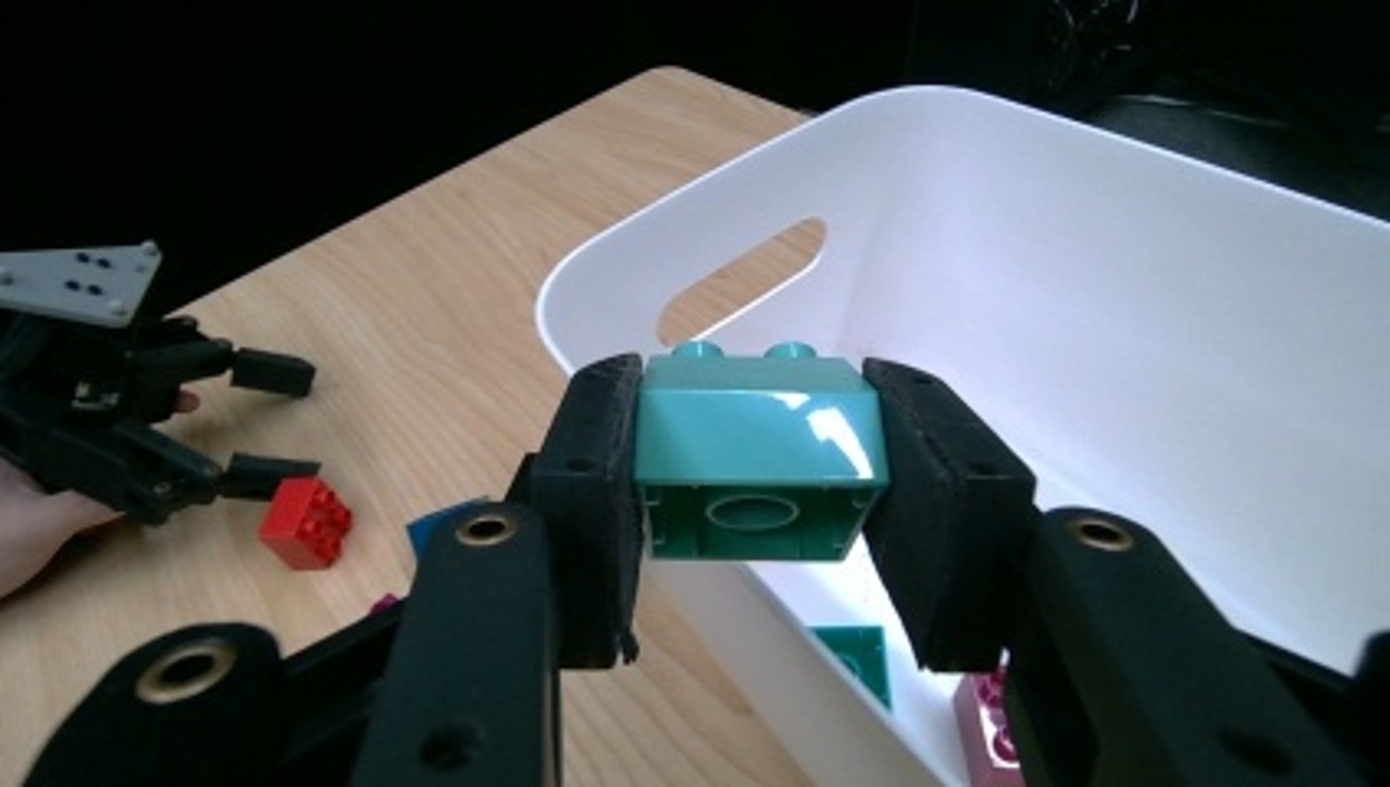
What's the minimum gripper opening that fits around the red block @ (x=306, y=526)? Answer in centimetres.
3.9 centimetres
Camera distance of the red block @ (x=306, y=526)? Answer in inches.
12.5 inches
